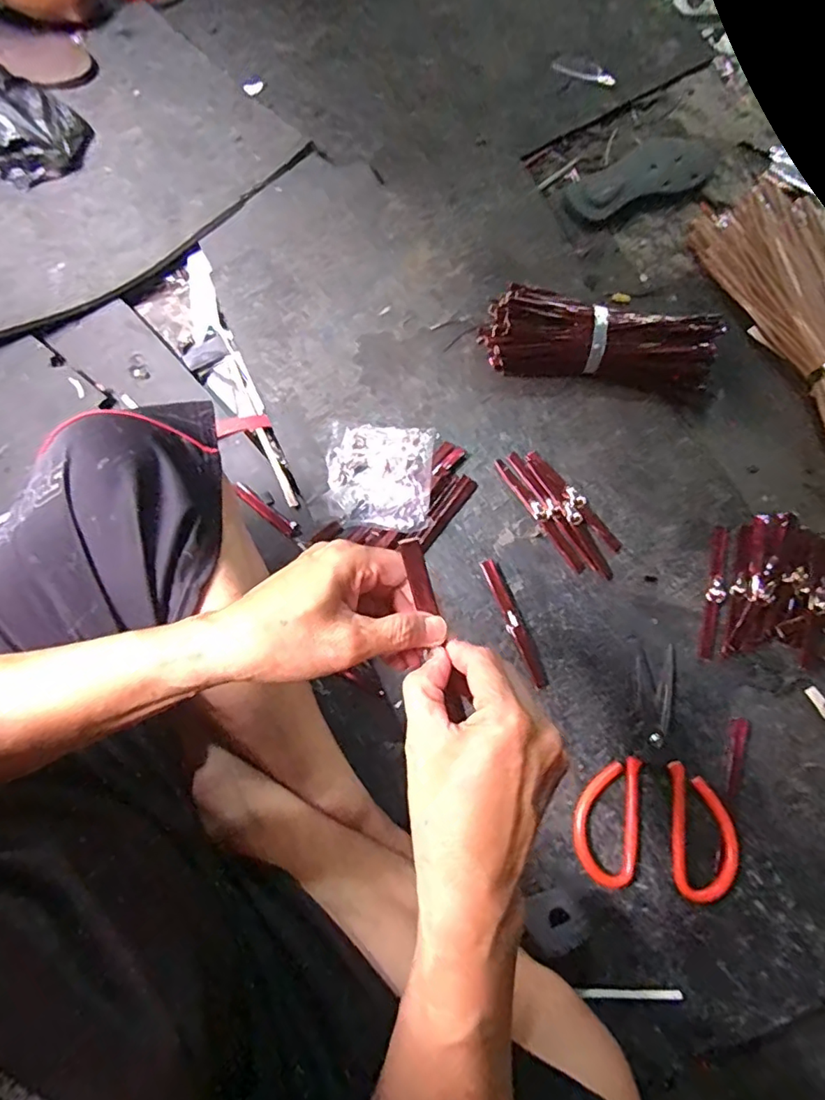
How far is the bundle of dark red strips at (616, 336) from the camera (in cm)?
62.6
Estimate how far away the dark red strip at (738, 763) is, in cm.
52.1
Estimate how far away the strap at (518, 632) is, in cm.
56.8
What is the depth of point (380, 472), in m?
0.58
